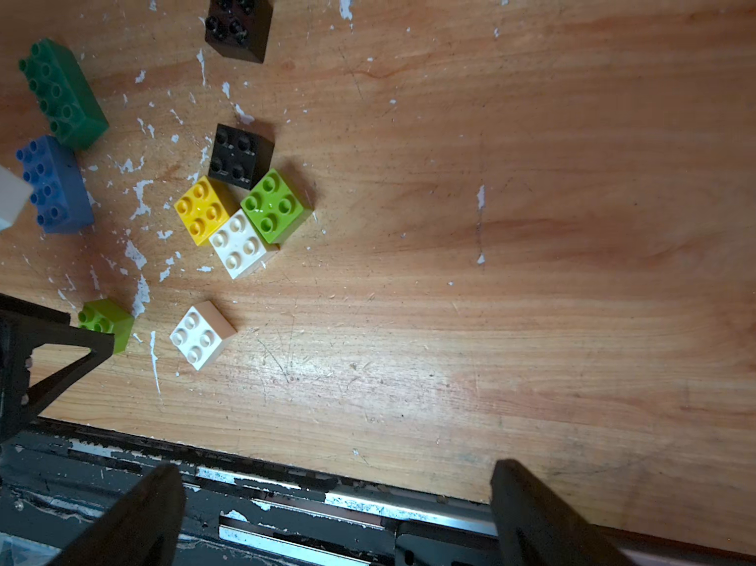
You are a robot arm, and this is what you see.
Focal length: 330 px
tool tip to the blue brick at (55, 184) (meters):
0.294
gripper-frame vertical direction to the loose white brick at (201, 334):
down
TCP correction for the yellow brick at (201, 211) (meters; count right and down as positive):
(-0.094, -0.031)
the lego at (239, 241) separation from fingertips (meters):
0.163
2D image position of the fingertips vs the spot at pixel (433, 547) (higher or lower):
higher
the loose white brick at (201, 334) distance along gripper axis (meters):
0.140
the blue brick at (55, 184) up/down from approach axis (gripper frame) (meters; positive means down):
-0.041
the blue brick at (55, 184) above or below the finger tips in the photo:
above
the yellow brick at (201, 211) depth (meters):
0.228
